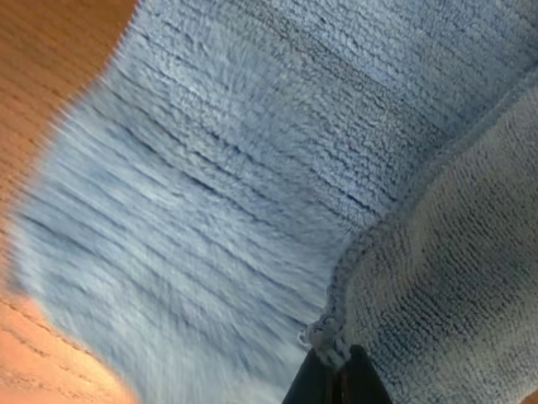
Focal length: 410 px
fingertips to the cloth located at x=451, y=160 along approach axis	71 mm
the cloth located at x=451, y=160 left or right of hand	right
